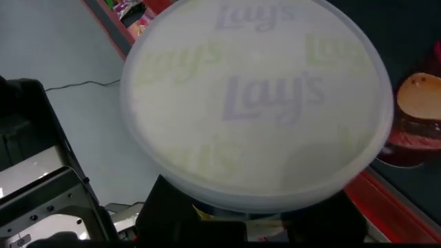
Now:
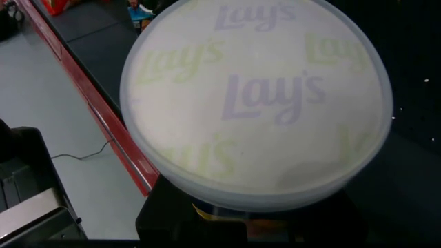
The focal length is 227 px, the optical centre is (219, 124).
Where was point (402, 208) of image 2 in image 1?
[381, 25]
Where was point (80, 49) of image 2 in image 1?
out of view
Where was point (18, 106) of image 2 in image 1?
[44, 37]
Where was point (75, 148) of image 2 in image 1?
[99, 76]
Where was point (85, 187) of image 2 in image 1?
[110, 108]
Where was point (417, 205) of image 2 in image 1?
[395, 23]
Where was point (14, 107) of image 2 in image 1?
[41, 38]
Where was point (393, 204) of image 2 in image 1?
[374, 23]
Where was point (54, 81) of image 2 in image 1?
[75, 14]
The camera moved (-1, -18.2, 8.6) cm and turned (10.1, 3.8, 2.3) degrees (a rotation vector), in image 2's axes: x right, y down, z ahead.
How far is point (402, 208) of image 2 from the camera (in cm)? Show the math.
Same point in image 1: (381, 25)
Lens distortion: small
Without the rotation = (381, 25) rotated by (-10.1, -3.8, -2.3) degrees = (348, 67)
Parallax in y = 67 - 208 = -141 px
Pixels from centre = 67 - 124 = -57 px
Depth = (focal length * move down - pixels from centre * move ahead) / parallax = (227 * (-18.2) - (-57) * 8.6) / (-141) = (-4131.4 - (-490.2)) / (-141) = -3641.2 / (-141) = 25.8 cm
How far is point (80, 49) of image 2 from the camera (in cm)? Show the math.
Same point in image 1: out of view, so can't triangulate
Depth by eye: about 49.5 cm
